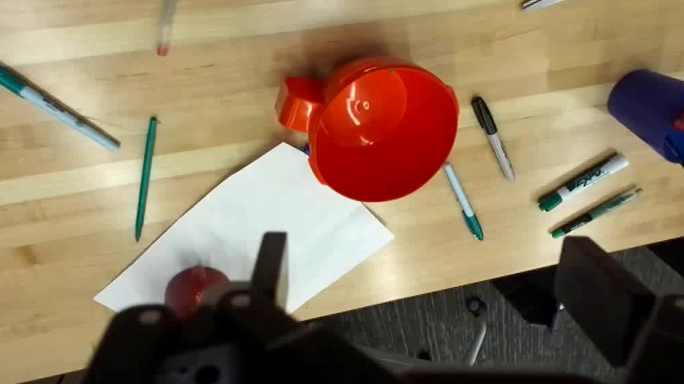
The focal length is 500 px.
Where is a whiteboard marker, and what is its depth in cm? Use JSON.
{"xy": [584, 181], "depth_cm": 63.3}
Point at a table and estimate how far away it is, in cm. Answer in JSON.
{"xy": [36, 304], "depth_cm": 55.0}
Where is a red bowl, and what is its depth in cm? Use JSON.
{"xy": [383, 130], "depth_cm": 53.3}
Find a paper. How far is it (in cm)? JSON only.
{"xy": [279, 197], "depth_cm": 54.2}
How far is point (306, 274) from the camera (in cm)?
61.1
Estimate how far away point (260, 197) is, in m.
0.537
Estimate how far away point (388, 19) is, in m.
0.472
